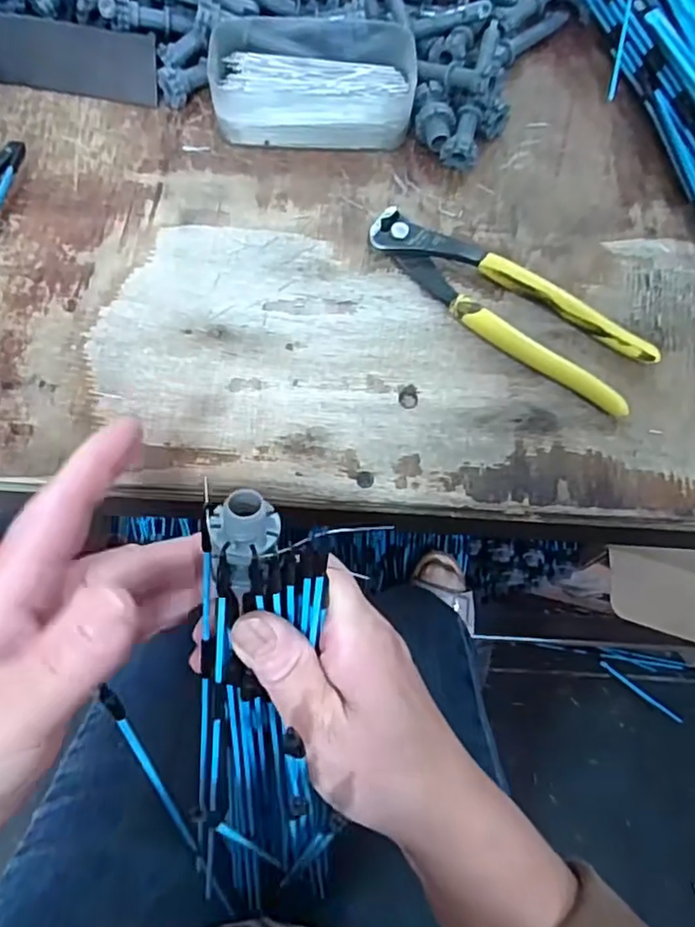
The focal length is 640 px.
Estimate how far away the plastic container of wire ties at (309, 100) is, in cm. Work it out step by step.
Opposite edges: (207, 78), (416, 85)
True span ≈ 12.6 cm
Span in the image = √((416 − 207)² + (85 − 78)²) = 209 px
Distance = focal length × true span / span in the image = 640 × 12.6 / 209 = 38.6 cm
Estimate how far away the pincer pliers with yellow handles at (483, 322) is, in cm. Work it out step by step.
Opposite edges: (386, 207), (646, 362)
True span ≈ 16.5 cm
Span in the image = √((646 − 386)² + (362 − 207)²) = 303 px
Distance = focal length × true span / span in the image = 640 × 16.5 / 303 = 34.9 cm
